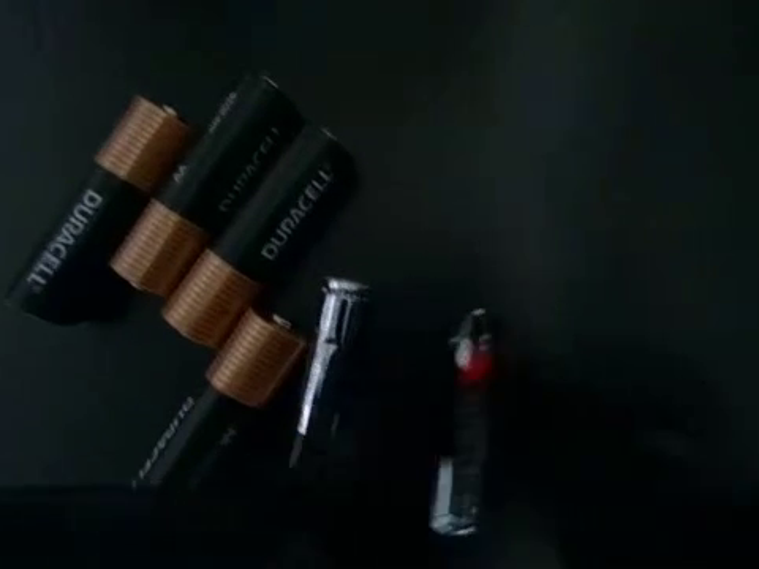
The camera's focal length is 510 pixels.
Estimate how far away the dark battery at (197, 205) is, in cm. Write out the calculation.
True size ≈ 4.8 cm
Endpoints: (139, 288), (279, 90)
Size in pixels = √((279 − 139)² + (288 − 90)²) = 242 px
Depth = focal length × true size ÷ size in pixels = 510 × 4.8 ÷ 242 = 10.1 cm
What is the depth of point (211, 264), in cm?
9.7
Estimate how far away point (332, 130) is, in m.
0.110
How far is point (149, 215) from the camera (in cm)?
9.8
